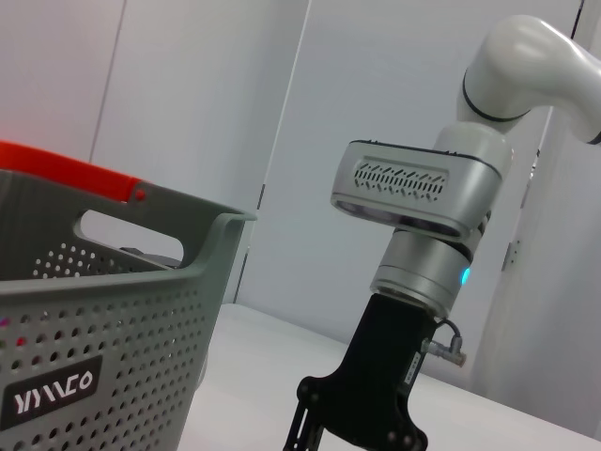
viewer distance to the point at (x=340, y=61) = 915 millimeters
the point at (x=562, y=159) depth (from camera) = 828 millimeters
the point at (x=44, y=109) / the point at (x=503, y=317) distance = 676 millimeters
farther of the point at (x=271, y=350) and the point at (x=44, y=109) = The point at (x=271, y=350)
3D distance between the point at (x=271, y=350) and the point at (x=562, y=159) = 495 millimeters
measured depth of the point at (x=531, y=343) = 845 millimeters
